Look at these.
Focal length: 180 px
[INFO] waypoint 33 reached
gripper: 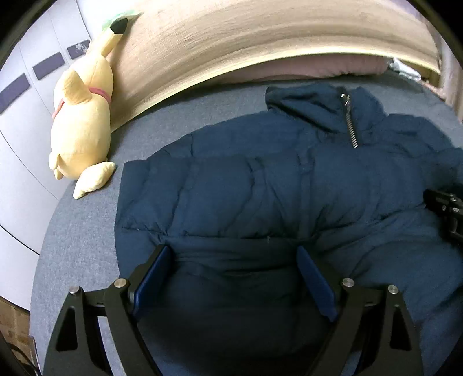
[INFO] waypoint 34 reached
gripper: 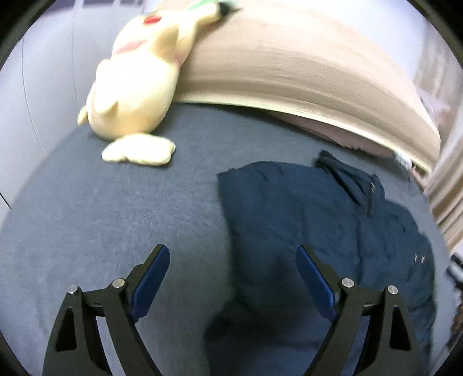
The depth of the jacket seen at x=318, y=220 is 215 mm.
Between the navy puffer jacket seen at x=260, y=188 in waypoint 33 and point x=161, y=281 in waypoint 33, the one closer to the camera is point x=161, y=281 in waypoint 33.
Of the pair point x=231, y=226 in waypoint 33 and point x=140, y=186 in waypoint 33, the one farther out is point x=140, y=186 in waypoint 33.
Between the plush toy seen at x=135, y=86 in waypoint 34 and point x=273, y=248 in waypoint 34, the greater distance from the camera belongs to the plush toy seen at x=135, y=86 in waypoint 34.
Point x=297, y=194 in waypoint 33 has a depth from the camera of 128 mm.
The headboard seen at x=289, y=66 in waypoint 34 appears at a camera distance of 328 mm.
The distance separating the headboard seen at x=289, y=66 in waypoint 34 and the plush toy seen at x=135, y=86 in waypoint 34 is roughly 346 mm.
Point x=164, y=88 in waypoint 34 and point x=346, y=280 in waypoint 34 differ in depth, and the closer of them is point x=346, y=280 in waypoint 34.
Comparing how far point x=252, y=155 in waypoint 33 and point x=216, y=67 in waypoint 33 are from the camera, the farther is point x=216, y=67 in waypoint 33.
